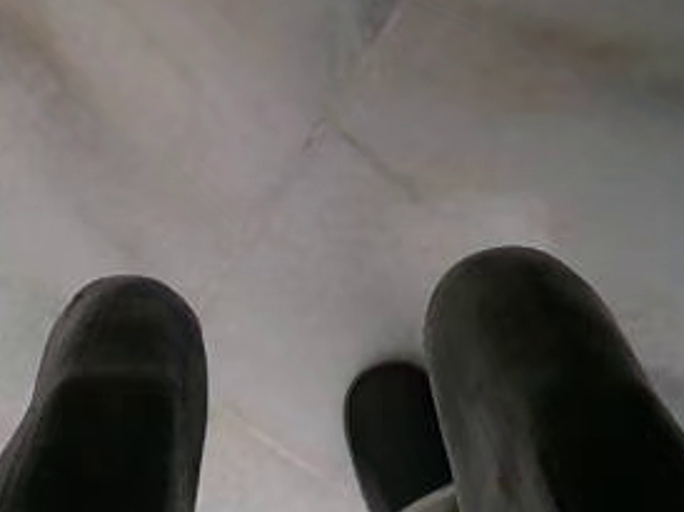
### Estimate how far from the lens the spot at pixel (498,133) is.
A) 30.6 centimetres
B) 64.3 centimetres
B)

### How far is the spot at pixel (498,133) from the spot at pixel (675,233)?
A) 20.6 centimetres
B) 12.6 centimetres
B)

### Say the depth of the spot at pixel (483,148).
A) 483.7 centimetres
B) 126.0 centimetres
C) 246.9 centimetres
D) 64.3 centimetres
D)

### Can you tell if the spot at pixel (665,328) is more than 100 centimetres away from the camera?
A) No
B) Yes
A)

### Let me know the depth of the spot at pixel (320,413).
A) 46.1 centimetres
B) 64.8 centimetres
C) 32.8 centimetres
B)

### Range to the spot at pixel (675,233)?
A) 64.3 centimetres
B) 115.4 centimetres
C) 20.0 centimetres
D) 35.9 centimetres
A)

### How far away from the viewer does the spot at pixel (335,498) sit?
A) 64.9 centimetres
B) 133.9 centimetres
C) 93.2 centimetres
A)

